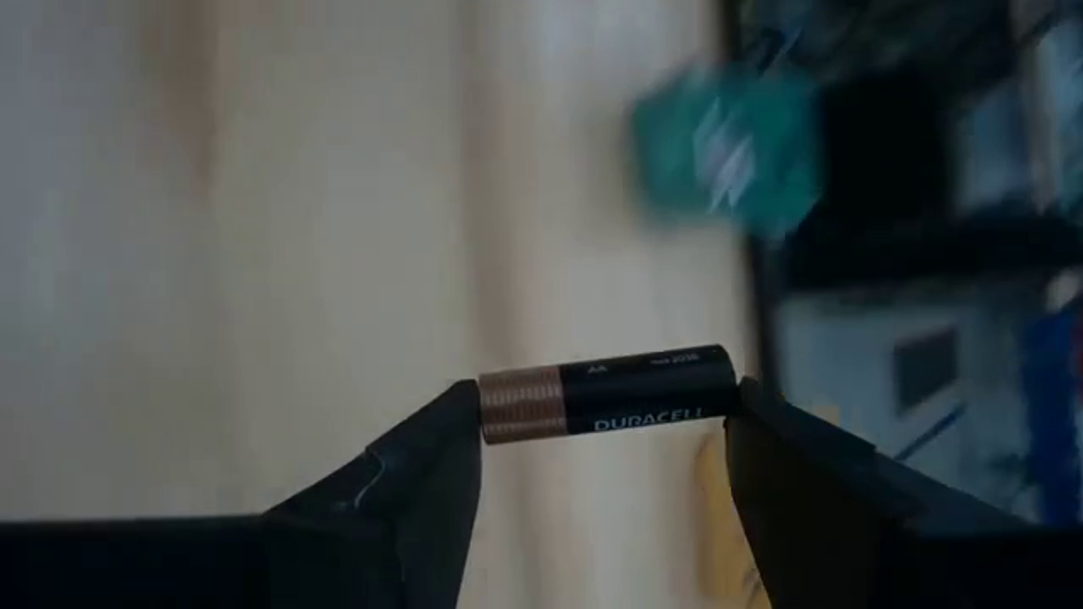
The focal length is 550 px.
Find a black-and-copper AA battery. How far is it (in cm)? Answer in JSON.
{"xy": [667, 386], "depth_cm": 9.8}
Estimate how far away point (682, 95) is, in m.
0.324
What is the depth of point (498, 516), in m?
0.276
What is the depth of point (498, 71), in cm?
29.3
